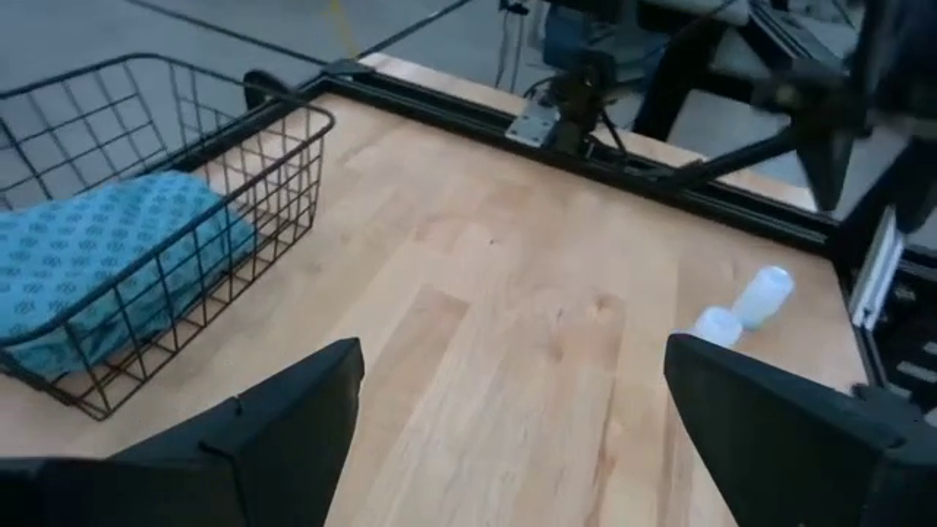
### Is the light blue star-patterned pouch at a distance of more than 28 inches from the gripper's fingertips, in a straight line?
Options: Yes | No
No

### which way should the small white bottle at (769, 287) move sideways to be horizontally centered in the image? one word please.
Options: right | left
left

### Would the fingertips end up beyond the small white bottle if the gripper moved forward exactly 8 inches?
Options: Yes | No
No

